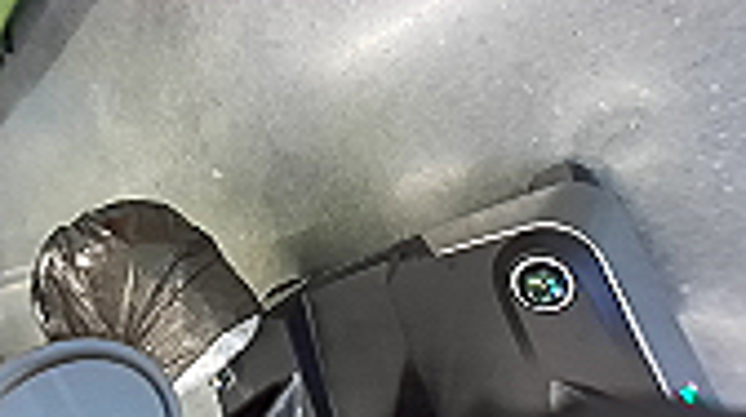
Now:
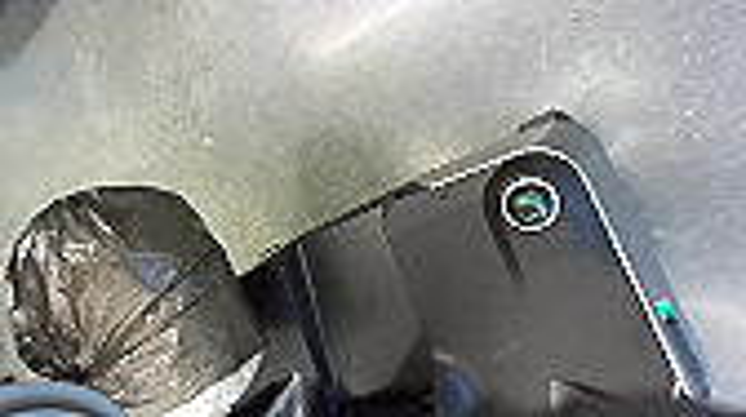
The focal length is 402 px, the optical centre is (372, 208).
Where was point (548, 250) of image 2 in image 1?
[562, 333]
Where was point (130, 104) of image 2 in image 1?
[143, 134]
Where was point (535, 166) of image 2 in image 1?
[547, 244]
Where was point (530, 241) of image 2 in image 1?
[541, 321]
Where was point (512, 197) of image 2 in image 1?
[522, 275]
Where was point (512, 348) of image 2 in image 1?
out of view
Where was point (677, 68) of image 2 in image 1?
[704, 118]
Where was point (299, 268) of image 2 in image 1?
[304, 321]
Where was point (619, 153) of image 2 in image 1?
[640, 202]
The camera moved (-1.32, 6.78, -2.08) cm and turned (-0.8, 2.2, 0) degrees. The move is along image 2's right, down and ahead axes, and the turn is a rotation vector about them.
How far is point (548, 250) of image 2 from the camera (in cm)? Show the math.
Match in image 1: (562, 333)
Lens distortion: small
With the camera's turn undone = (562, 333) rotated by (0.8, -2.2, 0) degrees = (543, 325)
Disparity in y = 325 - 250 = 75 px
Pixels from centre = 325 - 208 = 117 px
Depth = (focal length * move down - pixels from centre * move ahead) / disparity = (402 * 6.78 - 117 * (-2.08)) / 75 = (2725.56 - (-243.36)) / 75 = 2968.92 / 75 = 39.6 cm
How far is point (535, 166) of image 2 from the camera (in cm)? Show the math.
Match in image 1: (547, 244)
Lens distortion: small
With the camera's turn undone = (547, 244) rotated by (0.8, -2.2, 0) degrees = (529, 238)
Disparity in y = 238 - 166 = 72 px
Pixels from centre = 238 - 208 = 30 px
Depth = (focal length * move down - pixels from centre * move ahead) / disparity = (402 * 6.78 - 30 * (-2.08)) / 72 = (2725.56 - (-62.4)) / 72 = 2787.96 / 72 = 38.7 cm
